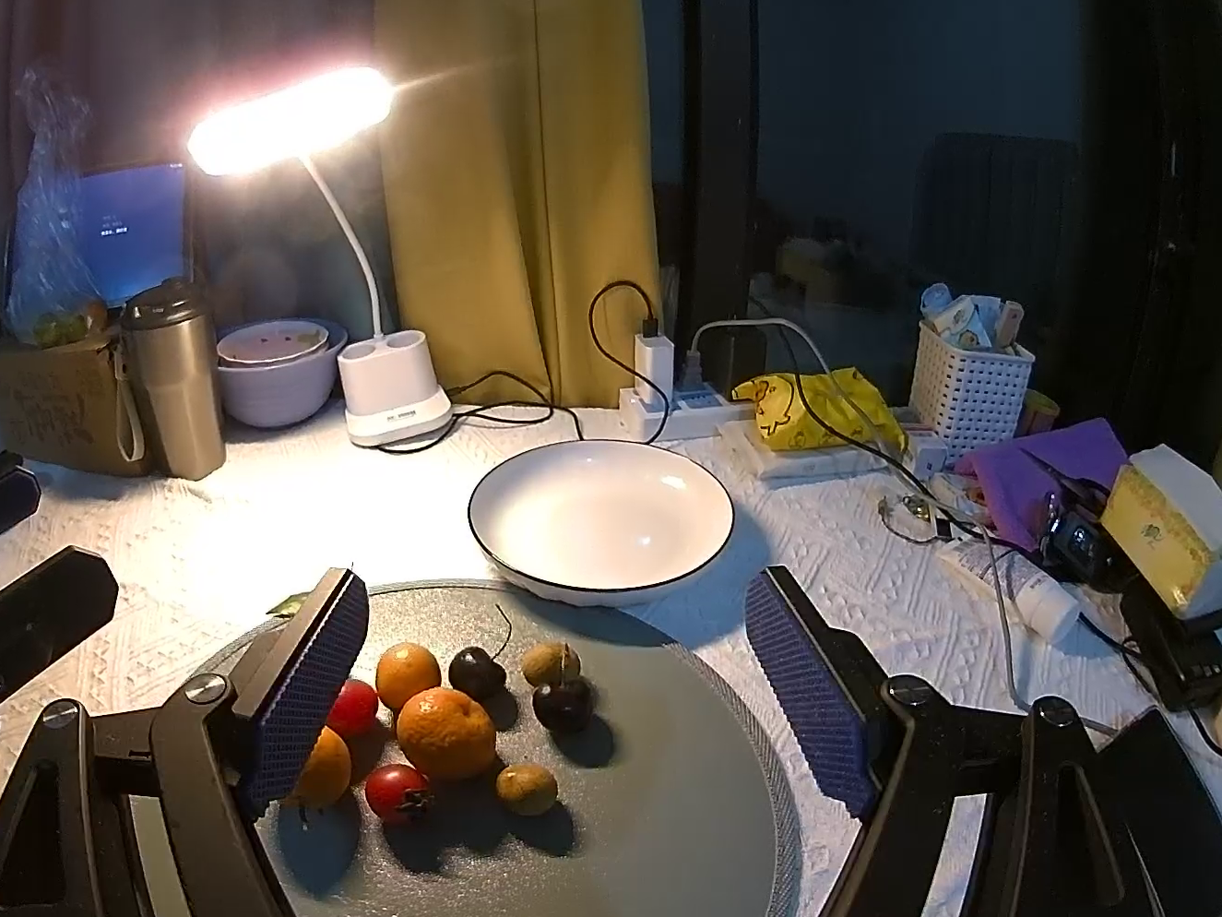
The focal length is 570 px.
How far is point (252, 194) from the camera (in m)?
0.534
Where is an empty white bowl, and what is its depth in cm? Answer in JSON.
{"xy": [600, 515], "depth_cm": 40.6}
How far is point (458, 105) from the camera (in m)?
0.431
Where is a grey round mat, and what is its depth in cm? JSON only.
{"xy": [563, 902], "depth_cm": 16.3}
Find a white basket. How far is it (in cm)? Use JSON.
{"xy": [970, 387], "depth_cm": 40.7}
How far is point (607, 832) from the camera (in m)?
0.193
